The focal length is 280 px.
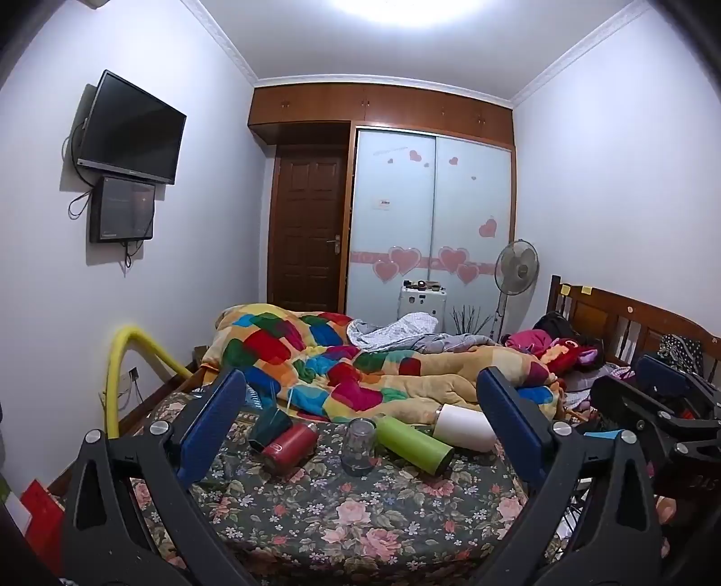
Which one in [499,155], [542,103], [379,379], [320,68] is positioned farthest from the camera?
[499,155]

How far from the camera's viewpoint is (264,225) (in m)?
2.966

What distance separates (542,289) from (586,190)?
85.3 centimetres

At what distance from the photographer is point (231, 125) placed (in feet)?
6.178

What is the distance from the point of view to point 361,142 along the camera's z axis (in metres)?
2.234

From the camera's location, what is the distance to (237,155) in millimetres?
2132

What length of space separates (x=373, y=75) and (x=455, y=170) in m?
1.194

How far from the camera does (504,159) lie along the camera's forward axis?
218.5 cm

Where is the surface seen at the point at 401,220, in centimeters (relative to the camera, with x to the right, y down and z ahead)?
(34.8, -60.6, 234.5)

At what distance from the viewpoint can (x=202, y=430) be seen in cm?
7.5

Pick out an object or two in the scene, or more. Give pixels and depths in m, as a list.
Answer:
- bed [361,519]: 0.333 m
- lime green bottle [415,444]: 0.454 m
- red bottle [289,444]: 0.441 m
- white tumbler [464,426]: 0.477 m
- patchwork quilt [343,361]: 1.033 m
- dark green cup [269,426]: 0.473 m

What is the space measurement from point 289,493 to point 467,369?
72.8cm

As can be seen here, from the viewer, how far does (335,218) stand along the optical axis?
293.5 cm

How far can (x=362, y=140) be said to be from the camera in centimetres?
222.9

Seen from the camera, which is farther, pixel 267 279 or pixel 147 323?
pixel 267 279

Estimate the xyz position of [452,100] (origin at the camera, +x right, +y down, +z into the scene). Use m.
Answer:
(0.865, -1.806, 2.080)

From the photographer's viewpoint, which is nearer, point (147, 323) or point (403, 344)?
point (403, 344)

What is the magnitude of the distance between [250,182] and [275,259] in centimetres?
92.7
